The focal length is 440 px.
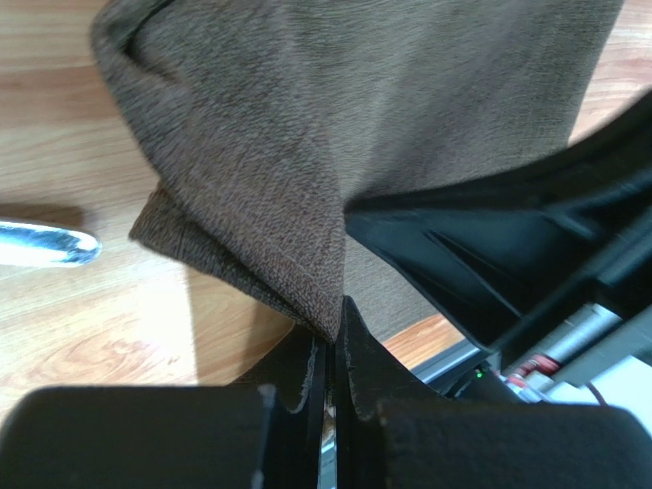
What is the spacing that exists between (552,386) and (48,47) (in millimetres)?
185

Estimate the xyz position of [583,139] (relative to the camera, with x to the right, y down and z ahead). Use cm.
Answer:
(8.8, -3.6, 14.8)

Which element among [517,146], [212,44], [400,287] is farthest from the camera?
[400,287]

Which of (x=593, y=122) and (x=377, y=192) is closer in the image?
(x=377, y=192)

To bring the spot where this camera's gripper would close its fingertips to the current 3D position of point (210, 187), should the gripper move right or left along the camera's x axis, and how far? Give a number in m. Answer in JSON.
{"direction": "left", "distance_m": 0.032}

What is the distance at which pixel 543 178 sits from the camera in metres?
0.15

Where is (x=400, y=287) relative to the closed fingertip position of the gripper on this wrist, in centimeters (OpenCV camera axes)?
(4.5, 0.7, 12.6)

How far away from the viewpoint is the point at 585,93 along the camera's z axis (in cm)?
24.1

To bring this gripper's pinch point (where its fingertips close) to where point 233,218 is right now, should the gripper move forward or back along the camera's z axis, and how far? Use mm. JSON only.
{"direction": "back", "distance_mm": 34}

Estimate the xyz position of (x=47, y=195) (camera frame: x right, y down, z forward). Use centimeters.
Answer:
(-7.7, -1.3, 12.2)

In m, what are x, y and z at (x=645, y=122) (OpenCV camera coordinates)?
(0.097, -0.037, 0.132)

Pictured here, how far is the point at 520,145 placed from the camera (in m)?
0.24

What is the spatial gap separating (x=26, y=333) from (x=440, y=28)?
0.18 m

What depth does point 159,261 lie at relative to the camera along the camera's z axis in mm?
158

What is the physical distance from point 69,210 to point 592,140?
0.543 feet

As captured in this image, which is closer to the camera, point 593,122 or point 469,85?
point 469,85

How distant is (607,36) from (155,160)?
0.23 metres

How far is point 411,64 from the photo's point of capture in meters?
0.17

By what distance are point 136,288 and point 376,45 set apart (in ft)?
0.40

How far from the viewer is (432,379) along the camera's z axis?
42.6 cm

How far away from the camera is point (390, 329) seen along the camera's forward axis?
0.30 metres

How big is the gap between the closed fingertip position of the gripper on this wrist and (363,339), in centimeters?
4.9

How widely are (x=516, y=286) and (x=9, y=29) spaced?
0.17 m

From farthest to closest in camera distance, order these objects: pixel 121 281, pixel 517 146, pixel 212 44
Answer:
1. pixel 517 146
2. pixel 121 281
3. pixel 212 44

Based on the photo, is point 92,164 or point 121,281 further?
point 121,281

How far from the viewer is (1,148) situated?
10.9 centimetres

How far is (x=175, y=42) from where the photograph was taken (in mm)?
111
